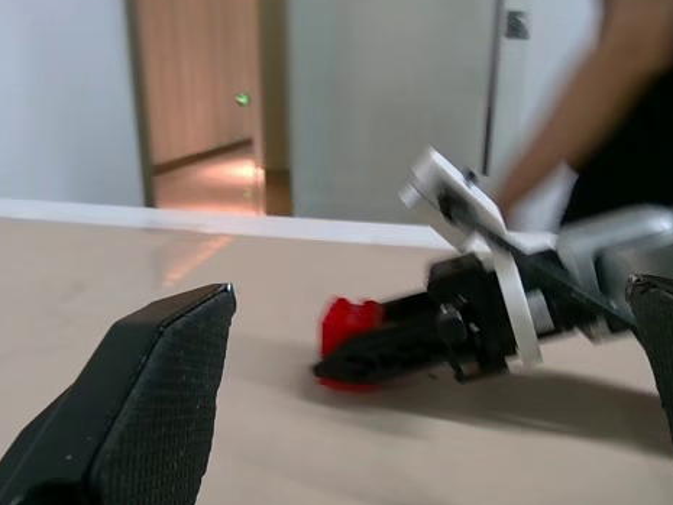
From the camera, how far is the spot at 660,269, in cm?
About 25.5 cm.

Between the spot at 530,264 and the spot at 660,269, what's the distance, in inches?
About 2.4 in.

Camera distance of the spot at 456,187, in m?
About 0.269 m.

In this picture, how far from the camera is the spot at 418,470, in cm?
About 24.8 cm.

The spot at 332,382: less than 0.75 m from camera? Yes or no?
Yes.

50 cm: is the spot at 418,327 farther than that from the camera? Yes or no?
No.

